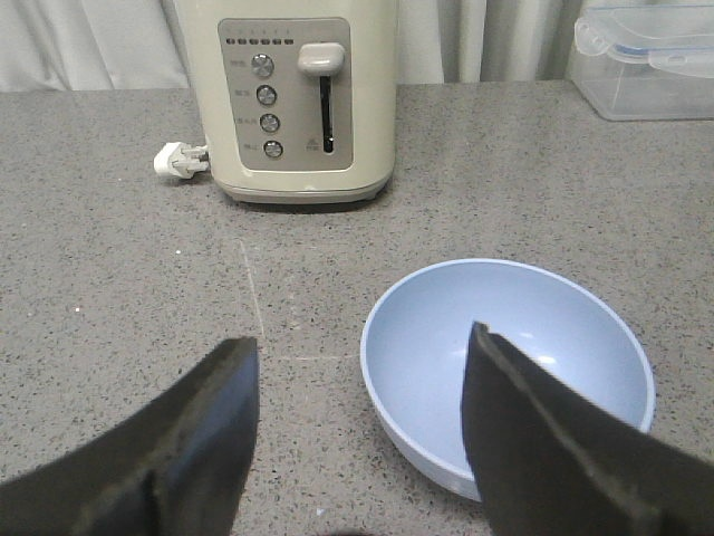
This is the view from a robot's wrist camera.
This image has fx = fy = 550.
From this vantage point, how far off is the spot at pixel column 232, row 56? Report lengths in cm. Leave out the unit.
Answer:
35.4
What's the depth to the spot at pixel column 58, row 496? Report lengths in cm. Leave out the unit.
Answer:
6.3
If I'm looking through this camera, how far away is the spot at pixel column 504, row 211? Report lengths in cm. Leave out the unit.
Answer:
43.8
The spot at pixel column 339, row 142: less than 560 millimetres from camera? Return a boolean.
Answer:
true
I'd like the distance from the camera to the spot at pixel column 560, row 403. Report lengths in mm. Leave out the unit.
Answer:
85
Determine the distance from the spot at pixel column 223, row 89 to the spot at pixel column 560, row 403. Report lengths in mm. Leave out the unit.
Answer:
336
